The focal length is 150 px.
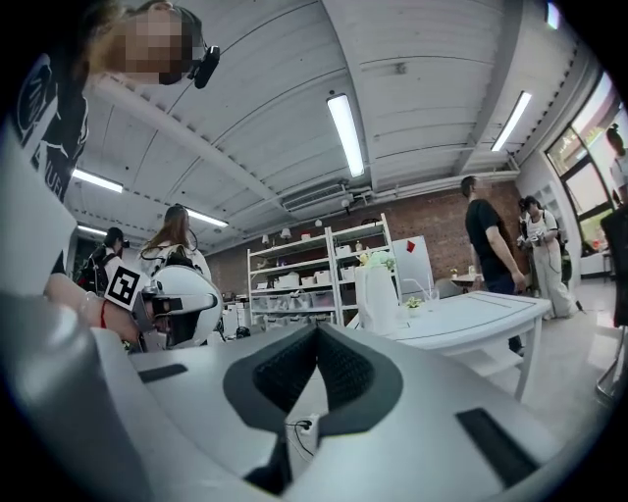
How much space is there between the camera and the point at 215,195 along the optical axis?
248.0cm

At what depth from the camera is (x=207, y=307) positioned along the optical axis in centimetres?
21.5

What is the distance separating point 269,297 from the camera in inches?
105.03

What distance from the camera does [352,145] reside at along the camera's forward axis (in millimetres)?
1488

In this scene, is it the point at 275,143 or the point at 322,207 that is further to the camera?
the point at 322,207

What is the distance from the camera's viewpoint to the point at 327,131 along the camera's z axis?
163.5 centimetres

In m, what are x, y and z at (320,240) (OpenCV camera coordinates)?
(0.068, -0.187, 2.715)

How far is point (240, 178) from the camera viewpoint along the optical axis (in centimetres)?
200.4

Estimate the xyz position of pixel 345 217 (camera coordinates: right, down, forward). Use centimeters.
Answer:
(64.0, -73.9, 316.6)

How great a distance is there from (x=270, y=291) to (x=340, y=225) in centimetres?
206.3

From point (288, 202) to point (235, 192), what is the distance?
107.8 cm

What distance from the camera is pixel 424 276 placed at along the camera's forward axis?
6.269ft

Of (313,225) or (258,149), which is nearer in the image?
(258,149)

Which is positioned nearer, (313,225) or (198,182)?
(198,182)

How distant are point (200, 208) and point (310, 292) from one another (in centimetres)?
298.0

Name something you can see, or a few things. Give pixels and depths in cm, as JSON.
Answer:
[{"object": "kettle", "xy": [378, 299], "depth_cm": 47.3}]

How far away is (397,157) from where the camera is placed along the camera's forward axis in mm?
2104

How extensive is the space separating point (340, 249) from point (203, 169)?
2.600 metres
